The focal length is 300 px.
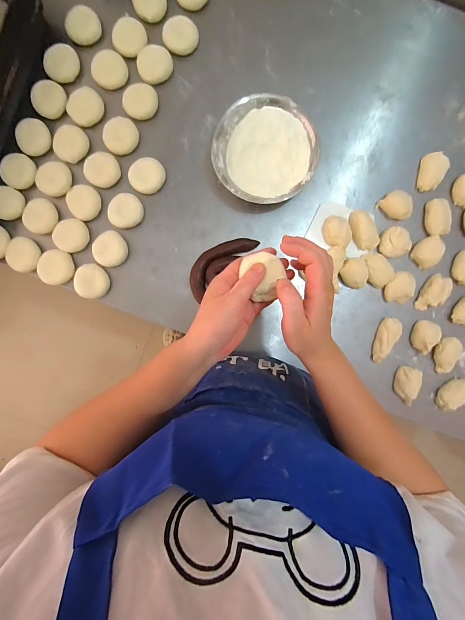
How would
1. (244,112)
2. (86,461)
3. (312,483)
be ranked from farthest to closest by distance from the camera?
(244,112), (86,461), (312,483)

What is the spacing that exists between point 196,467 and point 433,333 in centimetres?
55.3

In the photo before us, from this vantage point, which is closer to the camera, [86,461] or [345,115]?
[86,461]

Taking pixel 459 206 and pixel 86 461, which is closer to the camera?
pixel 86 461

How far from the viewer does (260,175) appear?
22.10 inches

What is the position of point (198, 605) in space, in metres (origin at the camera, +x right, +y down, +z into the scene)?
(-0.018, 0.152, 0.153)

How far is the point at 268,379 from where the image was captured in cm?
44.7

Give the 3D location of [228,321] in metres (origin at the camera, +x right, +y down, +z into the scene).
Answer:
(-0.005, 0.012, 0.319)

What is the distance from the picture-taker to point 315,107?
0.58 metres

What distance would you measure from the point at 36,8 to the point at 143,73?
8.03 inches

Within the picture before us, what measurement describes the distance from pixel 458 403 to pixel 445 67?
660 millimetres

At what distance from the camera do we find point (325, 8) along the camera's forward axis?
58.5 centimetres

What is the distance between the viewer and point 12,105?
550mm

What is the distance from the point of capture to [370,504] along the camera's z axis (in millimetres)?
203

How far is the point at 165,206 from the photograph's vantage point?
0.59 meters

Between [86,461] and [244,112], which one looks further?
[244,112]

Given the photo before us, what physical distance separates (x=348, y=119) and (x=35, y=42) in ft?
2.00

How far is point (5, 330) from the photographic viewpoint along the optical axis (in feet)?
4.77

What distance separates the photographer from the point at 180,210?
59.0 centimetres

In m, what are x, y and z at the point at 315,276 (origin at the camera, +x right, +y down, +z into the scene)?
(0.089, -0.036, 0.318)

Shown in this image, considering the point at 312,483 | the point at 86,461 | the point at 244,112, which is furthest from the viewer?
the point at 244,112

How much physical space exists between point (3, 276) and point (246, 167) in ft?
4.44

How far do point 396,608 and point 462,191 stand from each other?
26.71 inches
